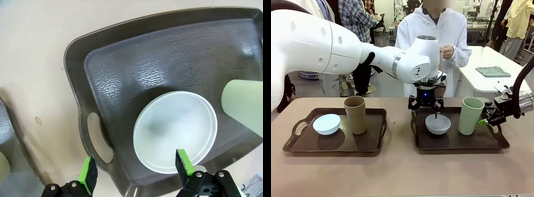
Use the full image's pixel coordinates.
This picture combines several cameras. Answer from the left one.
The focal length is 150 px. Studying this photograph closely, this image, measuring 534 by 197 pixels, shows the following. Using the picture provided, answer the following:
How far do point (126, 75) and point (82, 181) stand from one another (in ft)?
0.488

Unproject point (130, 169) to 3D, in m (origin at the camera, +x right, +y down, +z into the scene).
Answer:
(0.002, 0.114, 0.234)

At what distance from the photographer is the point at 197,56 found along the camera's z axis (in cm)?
21.3

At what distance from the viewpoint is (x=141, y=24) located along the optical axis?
0.177 metres

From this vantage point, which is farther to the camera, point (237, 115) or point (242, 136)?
point (242, 136)

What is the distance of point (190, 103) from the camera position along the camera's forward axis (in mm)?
194

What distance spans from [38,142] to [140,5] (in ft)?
0.872

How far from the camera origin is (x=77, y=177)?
9.8cm

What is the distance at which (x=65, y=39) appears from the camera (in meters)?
0.182

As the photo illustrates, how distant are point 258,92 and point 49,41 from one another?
29.3 centimetres

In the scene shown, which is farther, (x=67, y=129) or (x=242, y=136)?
(x=242, y=136)

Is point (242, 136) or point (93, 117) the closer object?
point (93, 117)

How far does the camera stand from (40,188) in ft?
0.728

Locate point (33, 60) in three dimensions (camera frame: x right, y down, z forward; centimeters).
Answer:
(-13.9, -6.0, 18.0)

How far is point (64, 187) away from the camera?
0.087 metres

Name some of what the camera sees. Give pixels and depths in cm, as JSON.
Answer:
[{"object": "dark textured mat", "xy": [136, 70], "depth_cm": 20.4}, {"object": "tumbler", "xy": [244, 105], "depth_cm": 16.7}, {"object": "bowl", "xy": [175, 131], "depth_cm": 20.5}]

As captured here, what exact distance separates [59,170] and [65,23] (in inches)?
9.34

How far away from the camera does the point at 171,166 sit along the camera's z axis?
19.3cm
